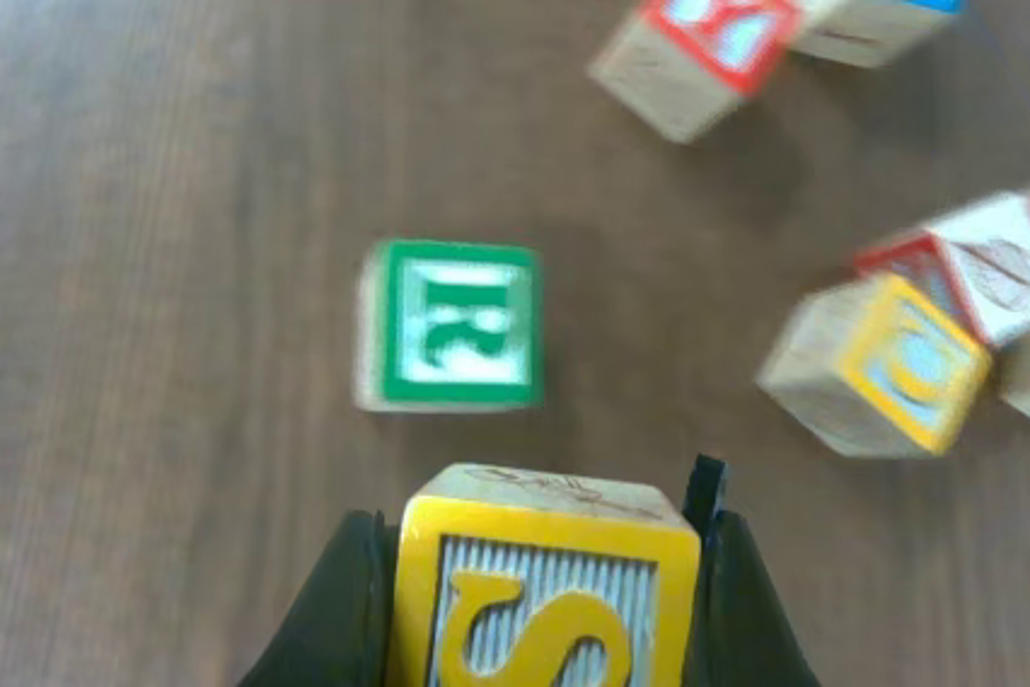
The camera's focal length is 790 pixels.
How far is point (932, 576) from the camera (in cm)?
19.6
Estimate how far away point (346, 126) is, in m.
0.181
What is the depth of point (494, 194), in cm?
18.7
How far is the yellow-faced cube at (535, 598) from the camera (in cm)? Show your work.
Physical span: about 2.8 cm
Endpoints: (398, 583), (691, 615)
Span in pixels = sqrt((691 - 398)^2 + (615 - 583)^2) = 295 px
Distance = focal length * physical span / span in pixels = 790 * 2.8 / 295 = 7.5 cm
